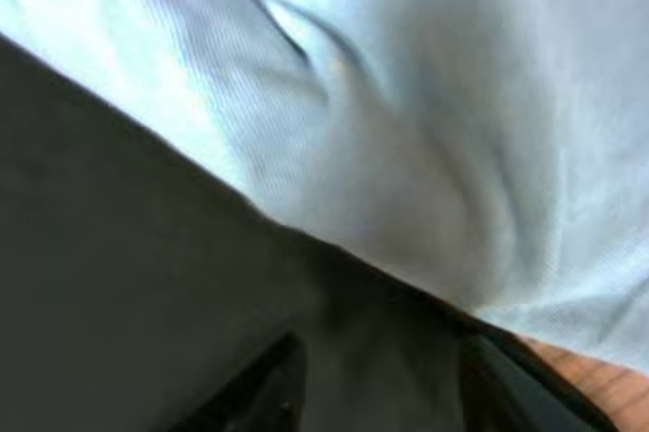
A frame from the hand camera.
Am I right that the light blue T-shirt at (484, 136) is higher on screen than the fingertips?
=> yes
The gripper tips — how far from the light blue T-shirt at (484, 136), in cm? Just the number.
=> 5.6
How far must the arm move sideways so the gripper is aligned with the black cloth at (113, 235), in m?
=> left by 0.078
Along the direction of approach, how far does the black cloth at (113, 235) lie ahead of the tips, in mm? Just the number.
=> 29
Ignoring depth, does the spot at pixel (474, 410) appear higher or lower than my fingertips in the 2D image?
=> lower
